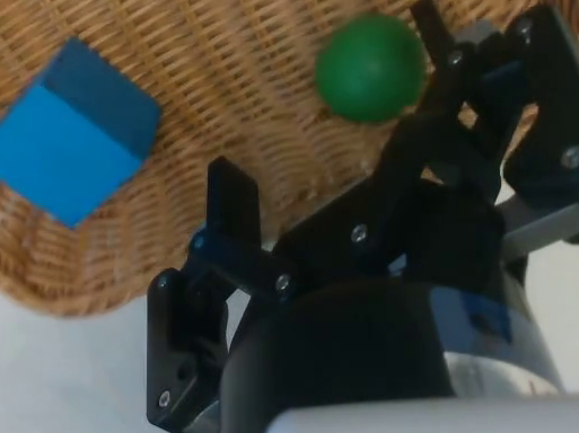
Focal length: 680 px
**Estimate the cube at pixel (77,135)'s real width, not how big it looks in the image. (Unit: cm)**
about 5.1 centimeters

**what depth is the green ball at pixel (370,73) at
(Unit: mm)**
about 268 millimeters

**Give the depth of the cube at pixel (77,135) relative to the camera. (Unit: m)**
about 0.268 meters

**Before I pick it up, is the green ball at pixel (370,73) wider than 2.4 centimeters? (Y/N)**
Y

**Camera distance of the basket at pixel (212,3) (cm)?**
about 29.0 centimeters

